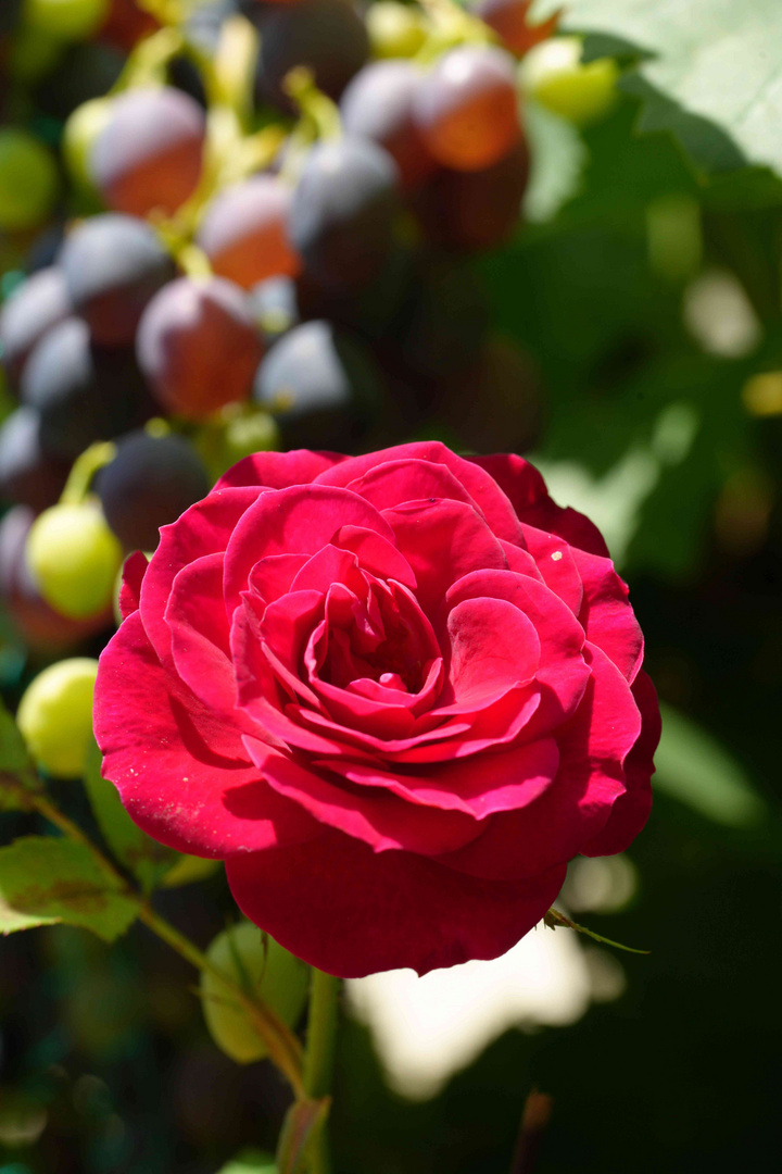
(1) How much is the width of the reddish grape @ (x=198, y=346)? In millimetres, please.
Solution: approximately 21 millimetres
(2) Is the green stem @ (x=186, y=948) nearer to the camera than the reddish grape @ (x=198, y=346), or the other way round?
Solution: the green stem
